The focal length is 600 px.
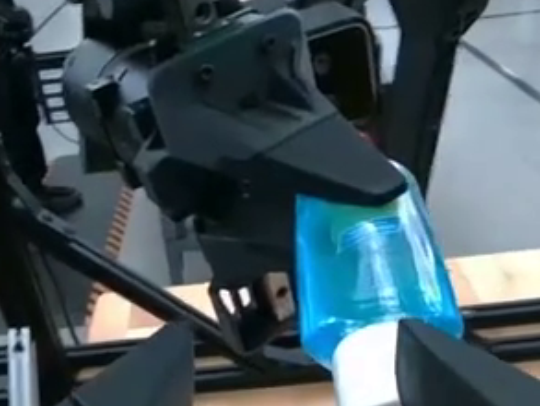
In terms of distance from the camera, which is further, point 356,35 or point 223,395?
point 223,395

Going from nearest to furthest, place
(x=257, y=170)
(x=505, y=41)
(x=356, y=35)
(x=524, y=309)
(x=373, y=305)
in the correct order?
1. (x=373, y=305)
2. (x=257, y=170)
3. (x=356, y=35)
4. (x=524, y=309)
5. (x=505, y=41)

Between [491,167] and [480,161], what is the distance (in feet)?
0.252

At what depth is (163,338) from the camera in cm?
9.3

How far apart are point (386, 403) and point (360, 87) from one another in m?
0.153

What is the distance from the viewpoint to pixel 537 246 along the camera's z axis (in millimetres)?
2272

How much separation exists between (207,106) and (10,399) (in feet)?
1.558

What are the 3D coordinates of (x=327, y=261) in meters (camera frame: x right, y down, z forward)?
(0.014, 0.014, 0.144)

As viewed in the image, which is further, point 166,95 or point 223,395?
point 223,395

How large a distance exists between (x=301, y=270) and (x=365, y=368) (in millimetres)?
39

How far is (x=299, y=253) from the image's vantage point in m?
0.152

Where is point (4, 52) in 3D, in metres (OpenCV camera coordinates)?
(-0.776, -0.437, 1.745)

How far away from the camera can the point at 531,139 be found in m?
3.093

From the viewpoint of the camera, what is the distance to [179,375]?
8.4 centimetres

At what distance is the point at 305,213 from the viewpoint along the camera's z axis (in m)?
0.163

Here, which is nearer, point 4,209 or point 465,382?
point 465,382

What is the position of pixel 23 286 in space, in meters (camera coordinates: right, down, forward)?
(-0.227, 0.077, 0.535)

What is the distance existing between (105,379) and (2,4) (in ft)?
6.213

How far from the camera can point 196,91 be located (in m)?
0.179

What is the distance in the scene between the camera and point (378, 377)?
0.358 ft

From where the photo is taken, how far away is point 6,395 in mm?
602

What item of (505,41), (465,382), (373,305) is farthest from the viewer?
(505,41)

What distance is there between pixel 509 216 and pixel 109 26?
8.137ft
